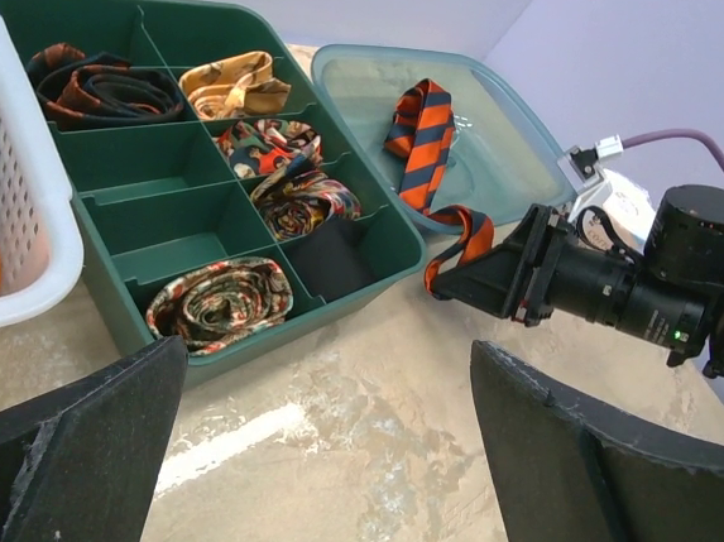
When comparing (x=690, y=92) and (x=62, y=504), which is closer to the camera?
(x=62, y=504)

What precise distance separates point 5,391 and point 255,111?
0.848ft

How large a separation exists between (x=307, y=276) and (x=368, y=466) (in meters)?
0.151

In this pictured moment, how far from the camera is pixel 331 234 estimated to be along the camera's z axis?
14.71 inches

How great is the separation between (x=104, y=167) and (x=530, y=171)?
532 millimetres

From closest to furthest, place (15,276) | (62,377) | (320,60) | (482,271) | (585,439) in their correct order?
1. (585,439)
2. (15,276)
3. (62,377)
4. (482,271)
5. (320,60)

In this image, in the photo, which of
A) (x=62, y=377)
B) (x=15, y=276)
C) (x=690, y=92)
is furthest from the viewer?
(x=690, y=92)

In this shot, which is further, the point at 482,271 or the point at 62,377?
the point at 482,271

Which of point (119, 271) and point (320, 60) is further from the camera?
point (320, 60)

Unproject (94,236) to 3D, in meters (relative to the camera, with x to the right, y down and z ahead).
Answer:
(-0.147, -0.019, 0.265)

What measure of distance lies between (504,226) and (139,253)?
1.466 feet

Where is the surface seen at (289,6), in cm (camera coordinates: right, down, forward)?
(-8.6, -31.6, 58.3)

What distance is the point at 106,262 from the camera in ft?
0.860

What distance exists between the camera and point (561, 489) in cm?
8.6

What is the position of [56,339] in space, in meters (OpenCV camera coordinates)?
(-0.194, 0.043, 0.306)

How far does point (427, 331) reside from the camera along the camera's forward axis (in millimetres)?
475

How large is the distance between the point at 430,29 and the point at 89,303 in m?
0.654

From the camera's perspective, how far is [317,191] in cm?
37.8

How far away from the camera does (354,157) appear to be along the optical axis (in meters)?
0.425

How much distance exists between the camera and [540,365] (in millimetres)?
533

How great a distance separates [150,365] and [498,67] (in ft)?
3.032

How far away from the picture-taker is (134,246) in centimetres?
35.8

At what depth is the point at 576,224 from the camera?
400mm
